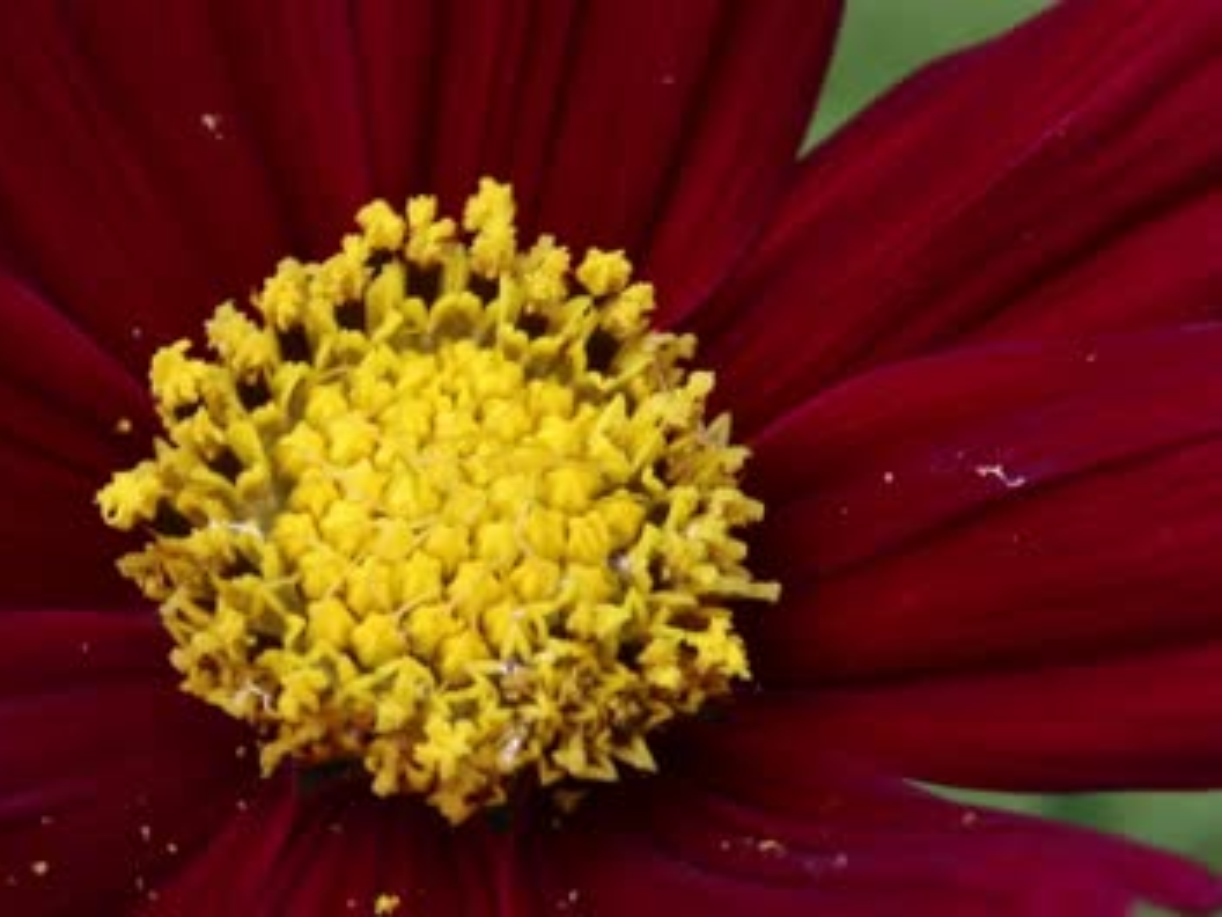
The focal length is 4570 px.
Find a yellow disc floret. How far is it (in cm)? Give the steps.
Location: (446, 515)
Opposite edges: (161, 411), (772, 599)
Span in the image = sqrt((772 - 161)^2 + (599 - 411)^2) = 639 px
Physical span ≈ 1.5 cm
Distance from the camera = focal length * physical span / span in the image = 4570 * 1.5 / 639 = 10.7 cm
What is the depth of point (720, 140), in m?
0.111
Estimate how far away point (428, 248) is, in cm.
11.1
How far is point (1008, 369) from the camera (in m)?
0.106
